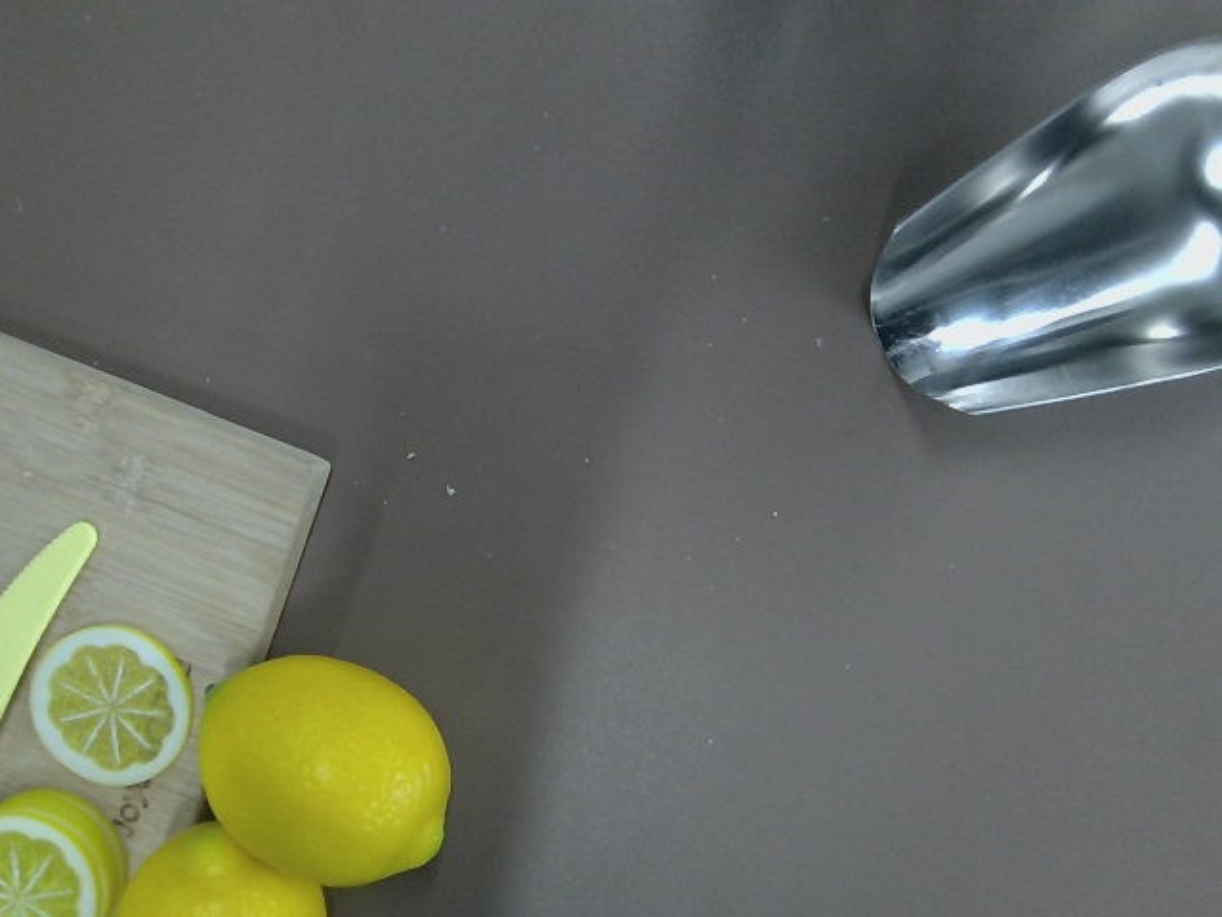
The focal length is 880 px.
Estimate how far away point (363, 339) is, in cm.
32.2
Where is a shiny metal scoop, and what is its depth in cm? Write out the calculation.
Location: (1058, 277)
Edge pixels: (1036, 129), (1088, 394)
Size in pixels = √((1088 − 1036)² + (394 − 129)²) = 270 px
Actual size ≈ 8.9 cm
Depth = focal length × actual size ÷ size in pixels = 880 × 8.9 ÷ 270 = 29.0 cm
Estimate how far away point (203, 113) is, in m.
0.322
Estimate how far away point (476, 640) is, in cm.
32.6
